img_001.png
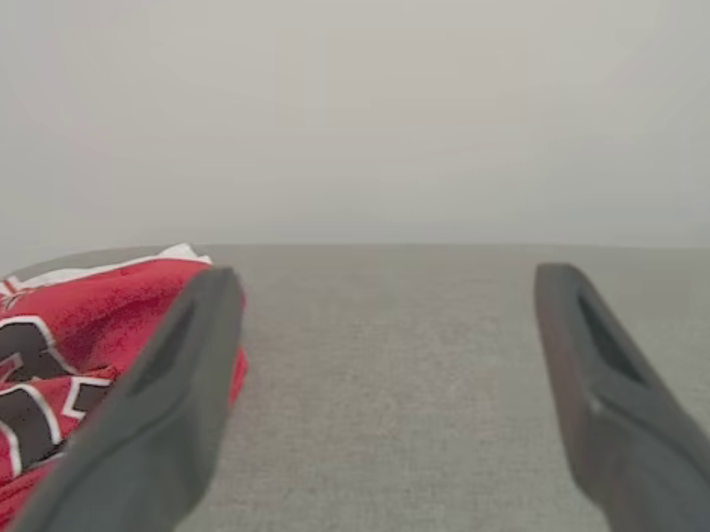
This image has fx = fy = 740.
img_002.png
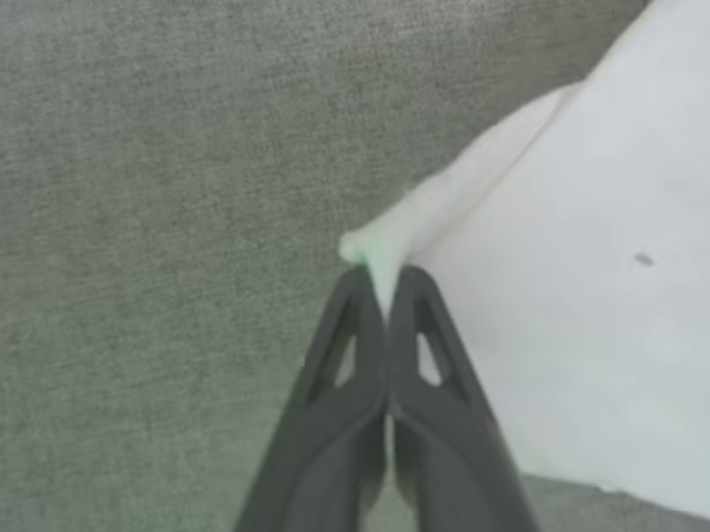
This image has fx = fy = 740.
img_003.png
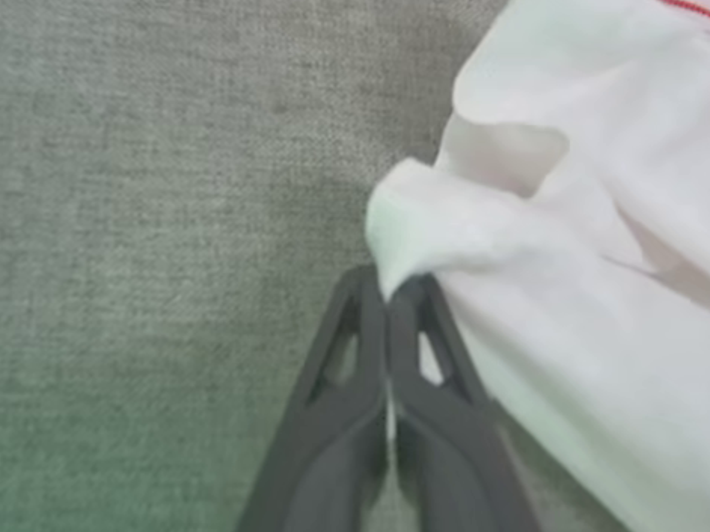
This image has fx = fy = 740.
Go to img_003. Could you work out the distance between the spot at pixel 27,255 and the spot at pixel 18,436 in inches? About 1.0 in
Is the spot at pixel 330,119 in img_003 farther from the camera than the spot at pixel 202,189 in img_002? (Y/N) N
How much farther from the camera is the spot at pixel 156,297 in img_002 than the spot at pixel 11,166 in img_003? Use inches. 1.7 in
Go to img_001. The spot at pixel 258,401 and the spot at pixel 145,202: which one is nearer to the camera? The spot at pixel 258,401
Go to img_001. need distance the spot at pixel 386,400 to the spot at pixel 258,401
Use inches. About 2.4 in
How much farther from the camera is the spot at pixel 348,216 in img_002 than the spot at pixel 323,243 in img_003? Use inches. 1.2 in
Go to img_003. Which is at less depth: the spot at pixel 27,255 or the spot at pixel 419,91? The spot at pixel 27,255
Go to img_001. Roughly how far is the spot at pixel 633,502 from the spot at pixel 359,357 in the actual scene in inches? About 12.6 in
